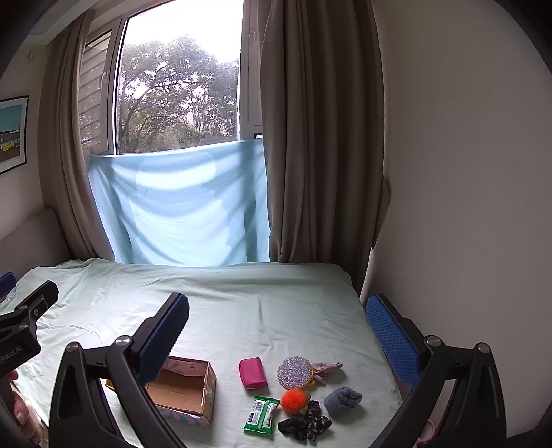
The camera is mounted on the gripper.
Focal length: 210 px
**Give a pixel on a round glittery disc, and its distance along the optical axis in mm. If it isn't there, say "null".**
[294, 370], 500 mm

**Along the viewing direction, how far away is the pink pouch, in mm? Leave out the unit. If it isn't there, say "null".**
492

**Is an orange pompom in the frame?**
yep

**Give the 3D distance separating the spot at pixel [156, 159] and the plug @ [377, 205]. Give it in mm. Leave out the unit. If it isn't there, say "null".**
null

